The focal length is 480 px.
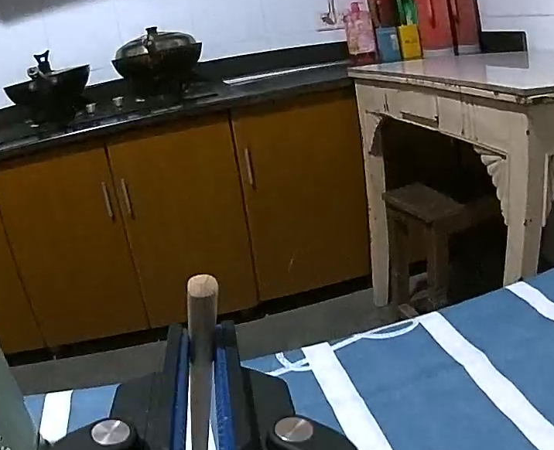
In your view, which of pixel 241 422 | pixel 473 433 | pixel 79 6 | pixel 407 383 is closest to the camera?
pixel 241 422

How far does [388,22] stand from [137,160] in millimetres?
1228

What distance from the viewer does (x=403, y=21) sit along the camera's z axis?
186.8 centimetres

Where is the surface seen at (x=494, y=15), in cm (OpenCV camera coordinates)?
(93.0, -84.4, 169.2)

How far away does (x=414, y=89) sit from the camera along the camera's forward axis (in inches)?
41.76

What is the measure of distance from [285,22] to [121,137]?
0.954 meters

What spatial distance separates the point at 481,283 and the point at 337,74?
2.746 feet

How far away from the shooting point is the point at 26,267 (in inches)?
54.20

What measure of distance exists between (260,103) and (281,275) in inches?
22.93

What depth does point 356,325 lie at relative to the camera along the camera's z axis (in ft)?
5.065

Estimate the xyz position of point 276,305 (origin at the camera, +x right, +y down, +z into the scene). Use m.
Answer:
(0.002, 0.285, 1.694)

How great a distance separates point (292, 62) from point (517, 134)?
4.404 ft

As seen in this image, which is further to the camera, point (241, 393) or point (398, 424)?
point (398, 424)

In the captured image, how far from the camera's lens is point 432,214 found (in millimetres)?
1197

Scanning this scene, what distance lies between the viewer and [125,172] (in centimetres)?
136.5

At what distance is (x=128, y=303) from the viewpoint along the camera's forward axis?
151.5cm

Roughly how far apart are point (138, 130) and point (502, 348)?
117.5cm

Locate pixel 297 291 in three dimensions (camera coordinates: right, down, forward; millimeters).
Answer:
(74, 234, 1669)

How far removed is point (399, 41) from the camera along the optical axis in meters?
1.820

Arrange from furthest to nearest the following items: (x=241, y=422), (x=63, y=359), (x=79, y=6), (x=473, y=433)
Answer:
(x=79, y=6)
(x=63, y=359)
(x=473, y=433)
(x=241, y=422)

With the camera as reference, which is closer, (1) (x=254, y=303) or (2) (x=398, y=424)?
(2) (x=398, y=424)

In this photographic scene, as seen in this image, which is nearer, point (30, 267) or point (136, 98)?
point (30, 267)

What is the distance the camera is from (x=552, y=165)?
2.489ft
